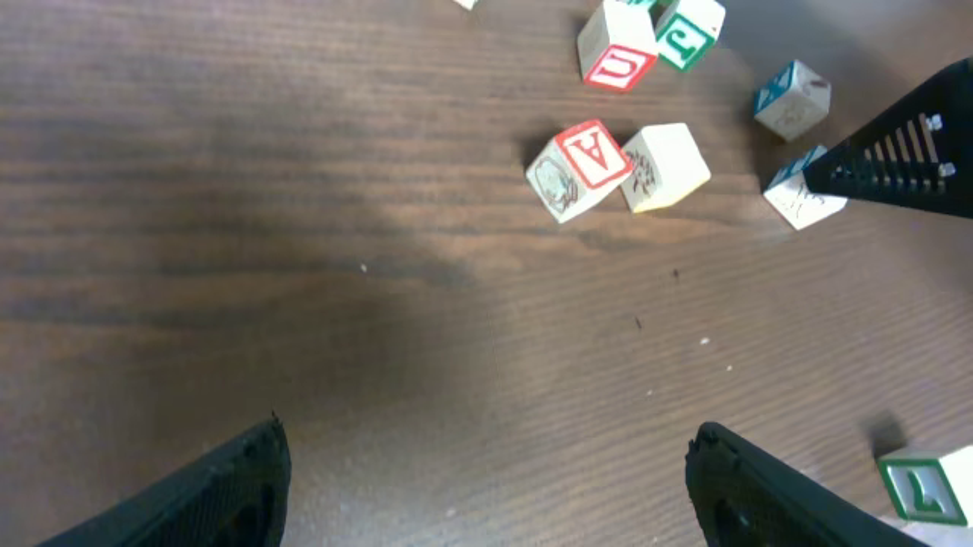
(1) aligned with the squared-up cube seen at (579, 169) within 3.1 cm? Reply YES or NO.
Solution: NO
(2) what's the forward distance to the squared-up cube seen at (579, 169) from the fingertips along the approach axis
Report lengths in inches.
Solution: Around 5.4 in to go.
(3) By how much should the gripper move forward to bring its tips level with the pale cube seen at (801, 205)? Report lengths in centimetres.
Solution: 20.7 cm.
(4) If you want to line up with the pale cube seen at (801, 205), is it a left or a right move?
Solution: Hmm, right.
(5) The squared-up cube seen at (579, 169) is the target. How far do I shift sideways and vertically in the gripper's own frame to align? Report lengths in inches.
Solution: Move the gripper 1.5 in to the right and 0.8 in up.
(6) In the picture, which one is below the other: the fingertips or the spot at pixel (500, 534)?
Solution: In the picture, the spot at pixel (500, 534) is below the fingertips.
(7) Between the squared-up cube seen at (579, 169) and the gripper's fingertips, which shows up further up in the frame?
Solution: The squared-up cube seen at (579, 169) is further up in the frame.
